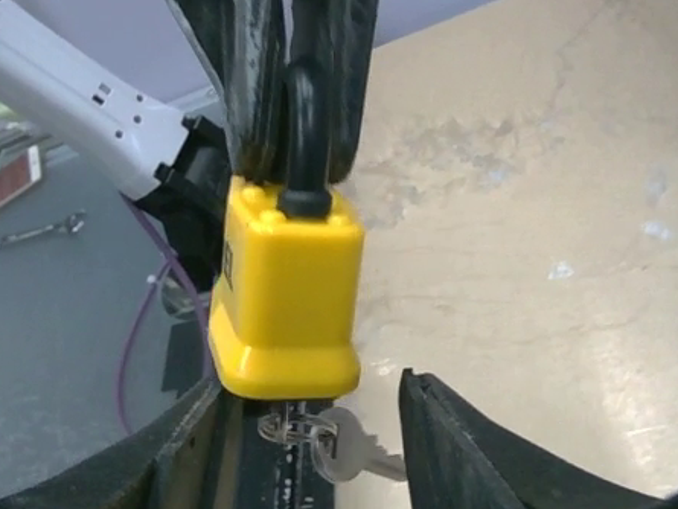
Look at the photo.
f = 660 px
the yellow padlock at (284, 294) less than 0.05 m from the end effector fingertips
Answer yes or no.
Yes

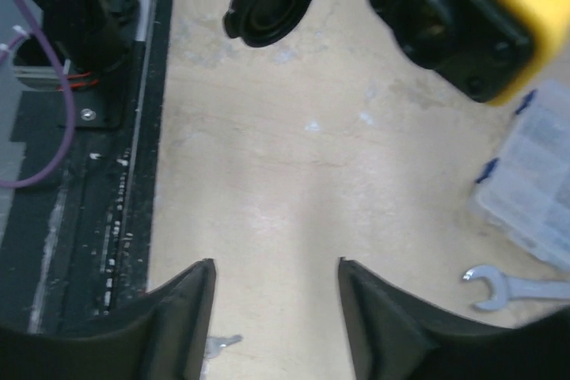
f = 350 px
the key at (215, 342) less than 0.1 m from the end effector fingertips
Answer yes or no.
No

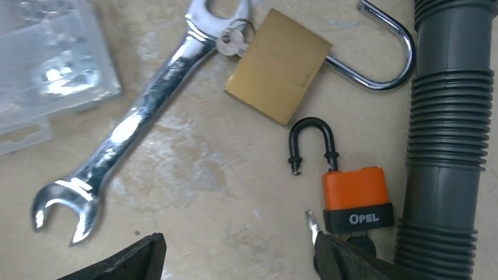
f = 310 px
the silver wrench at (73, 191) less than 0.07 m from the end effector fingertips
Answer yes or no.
No

